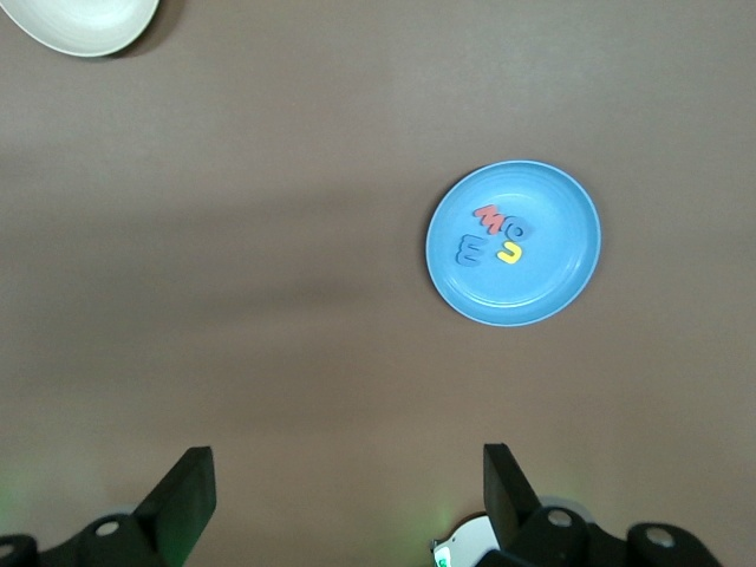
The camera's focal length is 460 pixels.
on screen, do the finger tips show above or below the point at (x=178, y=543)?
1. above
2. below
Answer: 1
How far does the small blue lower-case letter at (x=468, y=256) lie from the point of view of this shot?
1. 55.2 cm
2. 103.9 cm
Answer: 1
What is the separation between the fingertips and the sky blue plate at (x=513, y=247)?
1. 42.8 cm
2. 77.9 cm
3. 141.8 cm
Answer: 1
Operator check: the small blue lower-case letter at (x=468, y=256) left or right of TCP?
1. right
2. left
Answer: 1
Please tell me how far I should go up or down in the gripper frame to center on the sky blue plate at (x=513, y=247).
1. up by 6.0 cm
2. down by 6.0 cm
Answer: 1
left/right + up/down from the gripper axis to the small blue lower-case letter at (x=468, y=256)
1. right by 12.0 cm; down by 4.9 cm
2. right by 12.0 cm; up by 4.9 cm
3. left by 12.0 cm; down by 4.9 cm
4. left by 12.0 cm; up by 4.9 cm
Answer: 2
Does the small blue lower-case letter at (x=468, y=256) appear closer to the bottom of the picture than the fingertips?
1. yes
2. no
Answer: 2
